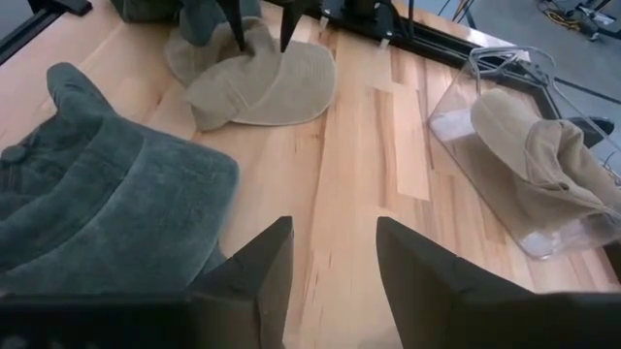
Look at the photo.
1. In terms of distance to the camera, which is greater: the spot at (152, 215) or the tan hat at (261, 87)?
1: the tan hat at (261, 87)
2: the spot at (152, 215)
1
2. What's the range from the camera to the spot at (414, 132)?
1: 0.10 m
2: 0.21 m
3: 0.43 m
3
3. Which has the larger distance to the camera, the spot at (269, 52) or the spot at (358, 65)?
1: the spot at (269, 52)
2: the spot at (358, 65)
2
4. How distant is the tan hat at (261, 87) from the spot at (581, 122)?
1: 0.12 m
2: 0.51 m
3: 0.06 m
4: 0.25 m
2
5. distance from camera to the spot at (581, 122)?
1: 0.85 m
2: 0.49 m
2
